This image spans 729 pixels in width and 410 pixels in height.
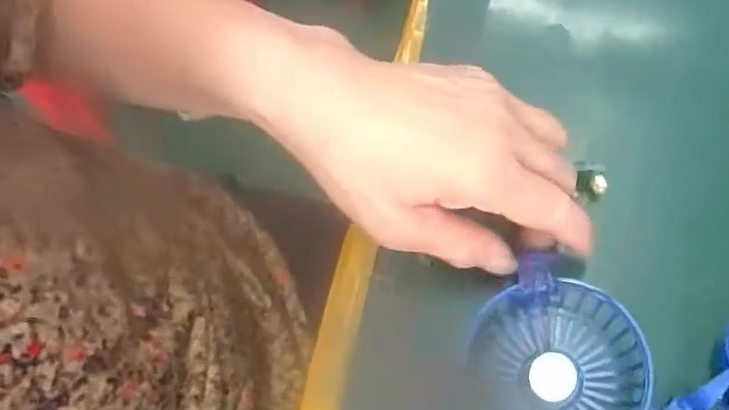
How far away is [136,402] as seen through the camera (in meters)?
0.351

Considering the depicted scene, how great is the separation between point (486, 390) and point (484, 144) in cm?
13.4

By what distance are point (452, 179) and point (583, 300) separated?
0.109 m

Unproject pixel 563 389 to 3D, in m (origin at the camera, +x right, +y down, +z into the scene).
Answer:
(0.097, 0.089, 0.309)

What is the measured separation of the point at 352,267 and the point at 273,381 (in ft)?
0.422

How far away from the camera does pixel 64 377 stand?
0.305 metres

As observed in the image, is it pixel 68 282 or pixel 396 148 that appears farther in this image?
pixel 68 282

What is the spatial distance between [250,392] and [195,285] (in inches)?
2.90

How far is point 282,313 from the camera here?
1.523ft

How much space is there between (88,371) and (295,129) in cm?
15.0

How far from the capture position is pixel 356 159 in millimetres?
285

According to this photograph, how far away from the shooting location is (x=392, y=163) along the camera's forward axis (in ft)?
0.921

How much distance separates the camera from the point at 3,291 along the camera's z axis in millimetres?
282

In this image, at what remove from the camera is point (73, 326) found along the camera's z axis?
1.010 feet

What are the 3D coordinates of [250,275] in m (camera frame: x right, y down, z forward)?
(-0.071, 0.048, 0.463)

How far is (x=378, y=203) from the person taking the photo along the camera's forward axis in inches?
11.45

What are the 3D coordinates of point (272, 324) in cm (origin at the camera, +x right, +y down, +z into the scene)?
(-5.7, 8.0, 45.6)

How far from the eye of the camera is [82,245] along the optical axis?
1.056 ft

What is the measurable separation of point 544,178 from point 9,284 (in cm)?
21.8
